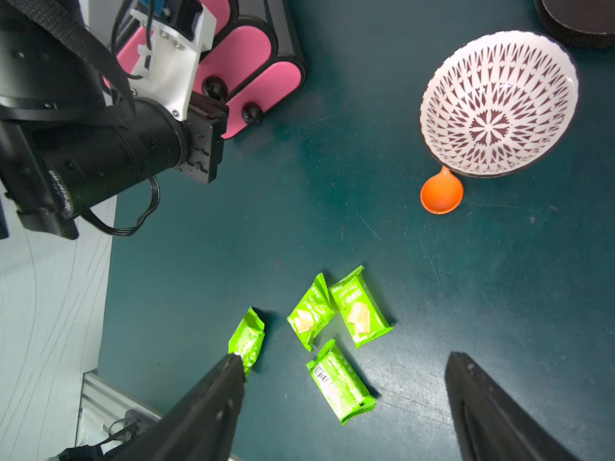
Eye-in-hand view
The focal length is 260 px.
From the camera's view, which side of the gripper is the black knob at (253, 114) not on, right or left? right
To crop the black knob out of the photo while keeping the green packet at (345, 392), which edge should you trim from: bottom or top? top
If a vertical line through the gripper splits the frame and I delete the piece holding the black knob, is it the right or left piece that gets deleted? left
